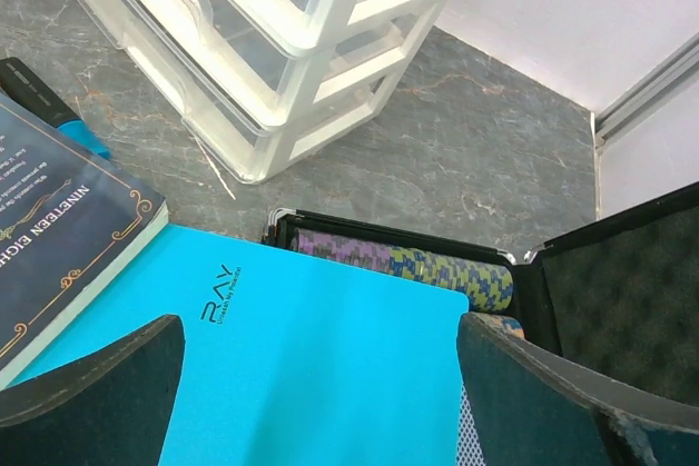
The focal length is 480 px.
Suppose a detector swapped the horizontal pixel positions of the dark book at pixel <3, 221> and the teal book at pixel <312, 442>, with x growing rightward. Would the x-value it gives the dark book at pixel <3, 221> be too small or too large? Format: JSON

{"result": "too large"}

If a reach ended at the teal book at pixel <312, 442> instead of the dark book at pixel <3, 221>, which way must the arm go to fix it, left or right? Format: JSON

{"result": "left"}

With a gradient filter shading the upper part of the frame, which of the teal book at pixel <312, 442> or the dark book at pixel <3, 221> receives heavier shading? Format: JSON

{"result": "the dark book"}

